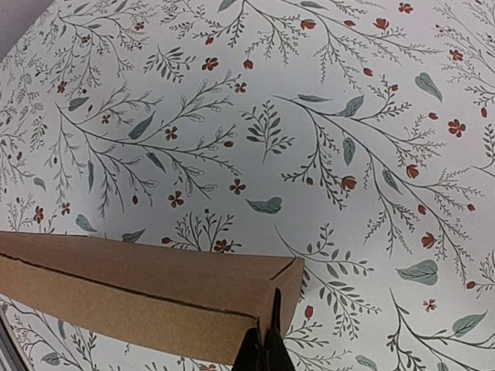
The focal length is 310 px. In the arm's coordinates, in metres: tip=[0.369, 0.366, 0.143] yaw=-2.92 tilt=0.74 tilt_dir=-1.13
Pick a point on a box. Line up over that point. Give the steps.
Box: at (182, 302)
Spot straight below the gripper: (296, 301)
Error right in the picture ~ -0.024 m
Error up in the picture ~ 0.014 m
Picture right, in the arm's axes = (cos(yaw), sin(yaw)) = (cos(-2.92), sin(-2.92)) = (-0.976, -0.220)
Picture up, in the arm's axes = (-sin(yaw), cos(yaw)) = (0.220, -0.976)
Move = error right * picture right + error up * picture up = -0.024 * (-0.976, -0.220) + 0.014 * (0.220, -0.976) = (0.027, -0.008) m
Target = tip + move = (0.369, 0.366) + (0.027, -0.008) = (0.396, 0.358) m
Distance to move = sqrt(0.027**2 + (-0.008)**2) = 0.028 m
Lined up already (within 0.02 m)? 0.028 >= 0.02, so no
